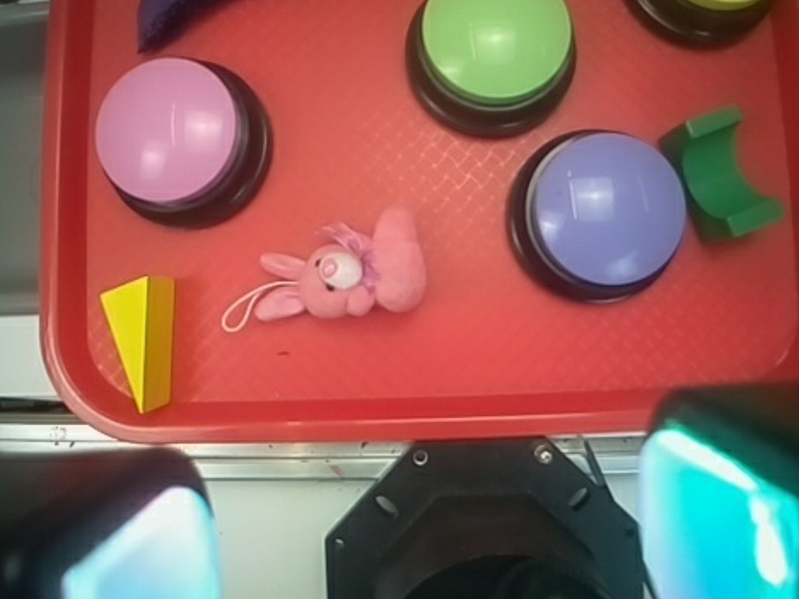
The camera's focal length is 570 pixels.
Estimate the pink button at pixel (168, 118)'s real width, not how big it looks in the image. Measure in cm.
The real width of the pink button at pixel (168, 118) is roughly 6.8 cm.

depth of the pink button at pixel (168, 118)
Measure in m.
Measured from the camera, the pink button at pixel (168, 118) is 0.259 m away.

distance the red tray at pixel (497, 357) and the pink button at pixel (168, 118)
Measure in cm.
Going straight from the red tray at pixel (497, 357) to the pink button at pixel (168, 118) covers 19.9 cm.

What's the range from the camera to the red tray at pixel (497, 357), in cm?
The estimated depth of the red tray at pixel (497, 357) from the camera is 29.3 cm.

